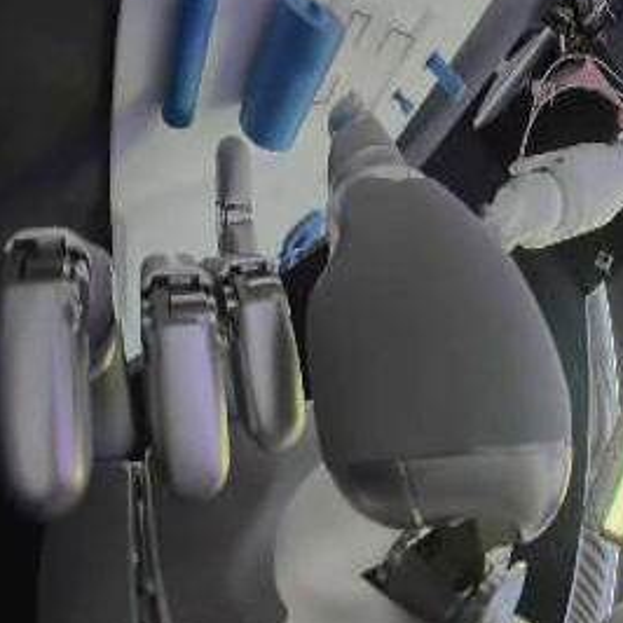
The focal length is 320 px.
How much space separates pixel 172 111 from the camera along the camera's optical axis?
10.3 centimetres

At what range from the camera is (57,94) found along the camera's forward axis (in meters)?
0.079

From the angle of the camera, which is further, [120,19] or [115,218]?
[115,218]

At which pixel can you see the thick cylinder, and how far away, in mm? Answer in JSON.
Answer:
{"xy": [293, 64], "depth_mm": 112}

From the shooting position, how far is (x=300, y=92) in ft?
0.404

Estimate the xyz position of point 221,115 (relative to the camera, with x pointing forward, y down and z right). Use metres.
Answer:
(0.146, -0.081, -0.048)

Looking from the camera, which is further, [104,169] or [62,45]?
[104,169]

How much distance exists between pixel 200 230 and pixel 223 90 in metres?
0.097

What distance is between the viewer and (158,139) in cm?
12.9

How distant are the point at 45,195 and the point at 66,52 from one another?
58 millimetres

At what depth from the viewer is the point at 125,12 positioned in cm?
7.3

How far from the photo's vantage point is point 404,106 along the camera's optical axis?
257 millimetres

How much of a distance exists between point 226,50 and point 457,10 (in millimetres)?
250

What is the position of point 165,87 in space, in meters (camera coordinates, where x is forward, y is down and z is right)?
(0.110, -0.075, -0.064)

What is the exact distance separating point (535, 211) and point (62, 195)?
0.512 metres

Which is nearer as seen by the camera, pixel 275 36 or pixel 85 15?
pixel 85 15

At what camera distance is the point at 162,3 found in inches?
3.13

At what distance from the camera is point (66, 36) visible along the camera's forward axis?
0.066 metres
